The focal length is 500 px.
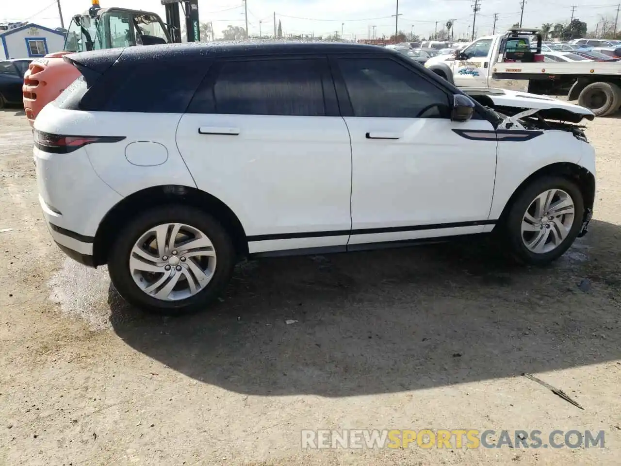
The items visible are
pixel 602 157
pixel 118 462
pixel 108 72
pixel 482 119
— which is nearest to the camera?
pixel 118 462

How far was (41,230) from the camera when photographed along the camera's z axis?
5277 mm

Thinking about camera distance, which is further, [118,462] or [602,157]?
[602,157]

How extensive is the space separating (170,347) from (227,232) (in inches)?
33.9

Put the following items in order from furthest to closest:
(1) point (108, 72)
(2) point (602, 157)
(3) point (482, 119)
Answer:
(2) point (602, 157)
(3) point (482, 119)
(1) point (108, 72)

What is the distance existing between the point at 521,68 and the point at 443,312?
12100 mm

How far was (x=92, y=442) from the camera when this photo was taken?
244cm

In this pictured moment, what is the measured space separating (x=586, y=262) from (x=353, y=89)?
2695 mm

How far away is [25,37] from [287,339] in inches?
1626

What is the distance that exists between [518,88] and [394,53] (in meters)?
11.8

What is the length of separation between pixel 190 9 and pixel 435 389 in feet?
32.0

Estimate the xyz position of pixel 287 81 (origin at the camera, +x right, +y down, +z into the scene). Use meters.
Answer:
(-0.16, -1.06, 3.48)

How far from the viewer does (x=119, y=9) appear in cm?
984

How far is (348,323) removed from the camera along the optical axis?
138 inches

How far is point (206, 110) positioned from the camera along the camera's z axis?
3.31 meters

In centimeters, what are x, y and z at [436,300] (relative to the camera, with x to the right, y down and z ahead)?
(97, 52, 384)

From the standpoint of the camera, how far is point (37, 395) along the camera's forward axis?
2.78 metres

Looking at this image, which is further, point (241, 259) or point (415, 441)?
point (241, 259)

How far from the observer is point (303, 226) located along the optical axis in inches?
140

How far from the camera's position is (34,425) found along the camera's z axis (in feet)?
8.36

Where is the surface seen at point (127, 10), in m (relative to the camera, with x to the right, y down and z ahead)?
(-3.69, -4.48, 10.01)

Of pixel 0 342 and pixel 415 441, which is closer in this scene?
pixel 415 441

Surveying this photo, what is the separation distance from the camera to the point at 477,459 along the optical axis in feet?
7.69
